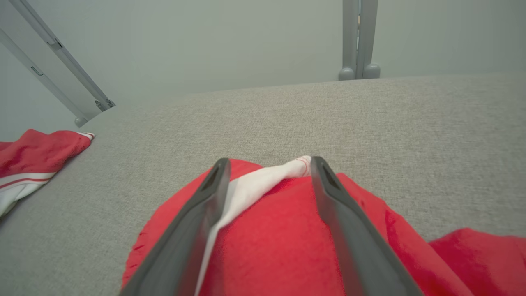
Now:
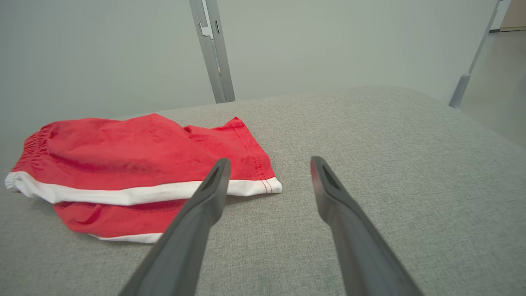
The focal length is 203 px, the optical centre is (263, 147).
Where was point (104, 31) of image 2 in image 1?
out of view
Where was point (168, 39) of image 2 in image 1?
out of view
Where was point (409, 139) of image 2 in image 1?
out of view
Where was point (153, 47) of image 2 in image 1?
out of view
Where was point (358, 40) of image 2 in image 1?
out of view
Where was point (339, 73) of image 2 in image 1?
out of view
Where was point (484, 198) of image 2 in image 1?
out of view
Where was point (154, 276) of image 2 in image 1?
on the gripper
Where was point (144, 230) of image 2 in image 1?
out of view
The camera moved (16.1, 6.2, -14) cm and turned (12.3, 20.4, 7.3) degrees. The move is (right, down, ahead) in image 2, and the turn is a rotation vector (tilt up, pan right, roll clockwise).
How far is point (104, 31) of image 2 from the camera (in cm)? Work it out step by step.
Match in image 1: out of view, so can't triangulate
Depth by eye ≈ 58.7 cm
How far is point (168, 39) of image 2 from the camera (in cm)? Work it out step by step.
Match in image 1: out of view, so can't triangulate
Depth by eye ≈ 62.2 cm
